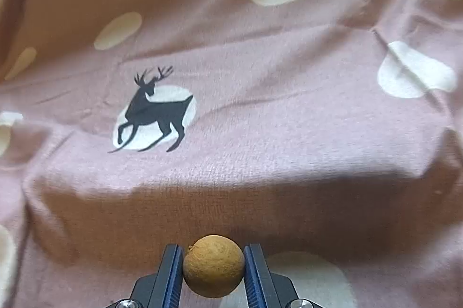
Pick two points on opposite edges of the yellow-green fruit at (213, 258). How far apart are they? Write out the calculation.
Real span: about 2.5 cm
Endpoints: (213, 235), (213, 297)
Span in the image = 297 - 235 = 62 px
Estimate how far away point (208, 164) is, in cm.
14.5
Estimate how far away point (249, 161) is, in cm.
14.0
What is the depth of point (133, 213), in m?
0.147
